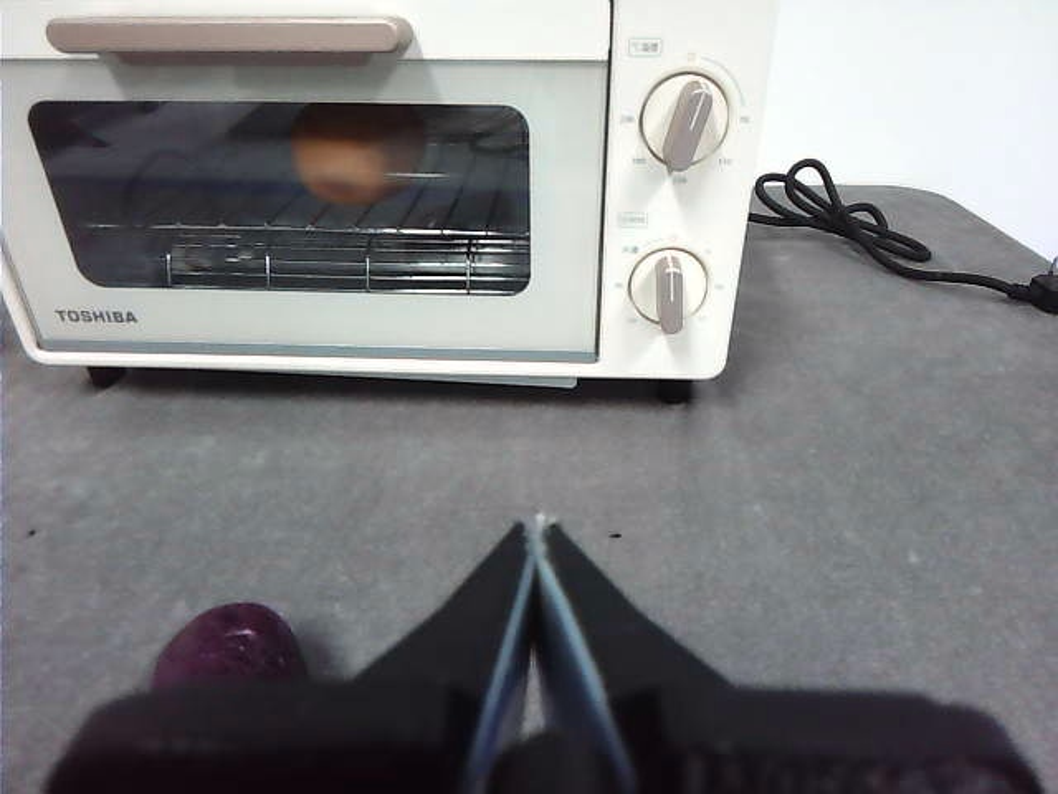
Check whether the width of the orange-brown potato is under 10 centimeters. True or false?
True.
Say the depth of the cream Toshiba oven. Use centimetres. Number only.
33
